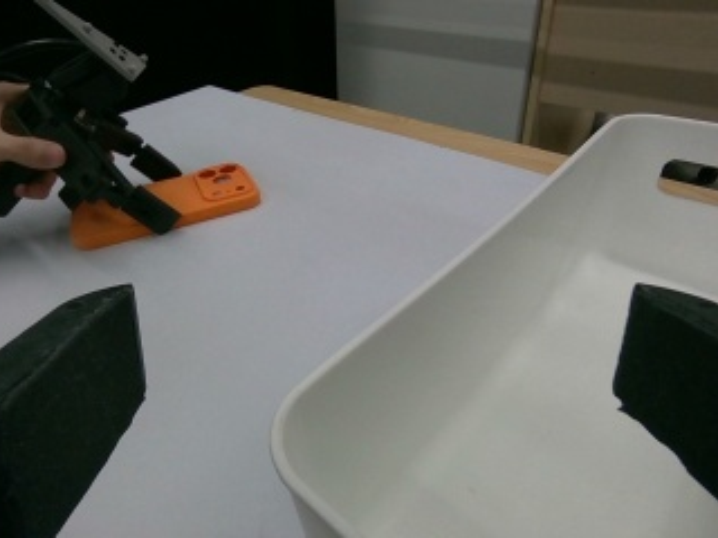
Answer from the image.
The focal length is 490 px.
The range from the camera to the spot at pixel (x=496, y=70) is 145 cm.
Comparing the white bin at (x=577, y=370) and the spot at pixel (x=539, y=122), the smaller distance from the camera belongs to the white bin at (x=577, y=370).
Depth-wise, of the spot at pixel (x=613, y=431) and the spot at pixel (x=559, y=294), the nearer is the spot at pixel (x=613, y=431).
